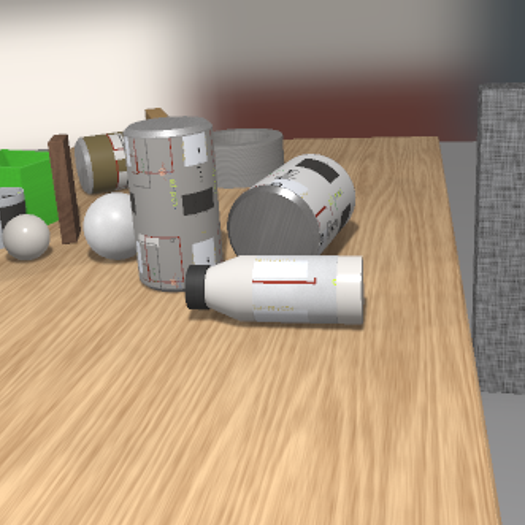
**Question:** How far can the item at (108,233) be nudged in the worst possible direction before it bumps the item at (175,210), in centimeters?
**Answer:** 1.6

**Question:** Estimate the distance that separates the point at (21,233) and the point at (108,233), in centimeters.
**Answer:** 8.1

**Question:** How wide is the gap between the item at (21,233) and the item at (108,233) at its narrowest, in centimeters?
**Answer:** 3.5

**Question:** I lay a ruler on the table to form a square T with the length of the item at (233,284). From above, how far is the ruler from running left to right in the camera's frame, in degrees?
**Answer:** 79

